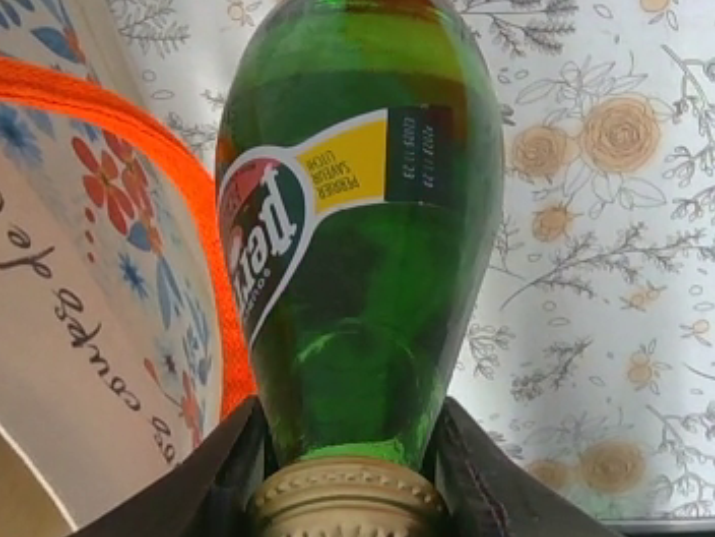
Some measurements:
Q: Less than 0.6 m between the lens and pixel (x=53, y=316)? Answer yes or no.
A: Yes
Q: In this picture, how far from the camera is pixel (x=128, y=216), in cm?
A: 33.4 cm
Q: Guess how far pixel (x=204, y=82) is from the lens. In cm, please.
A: 40.6 cm
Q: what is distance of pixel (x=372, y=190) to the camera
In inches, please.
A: 5.1 in
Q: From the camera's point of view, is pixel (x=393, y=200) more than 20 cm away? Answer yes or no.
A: No
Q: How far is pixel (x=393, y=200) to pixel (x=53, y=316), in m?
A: 0.159 m
